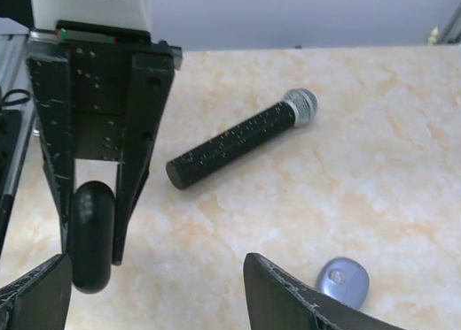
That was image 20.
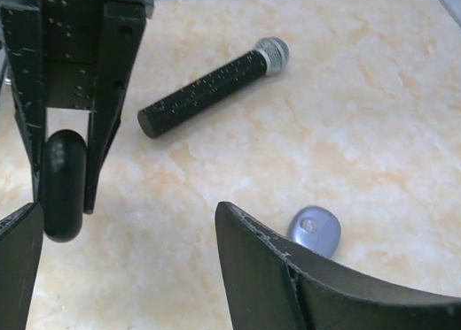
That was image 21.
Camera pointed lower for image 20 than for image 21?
no
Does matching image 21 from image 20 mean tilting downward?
yes
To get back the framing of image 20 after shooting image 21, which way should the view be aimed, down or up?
up
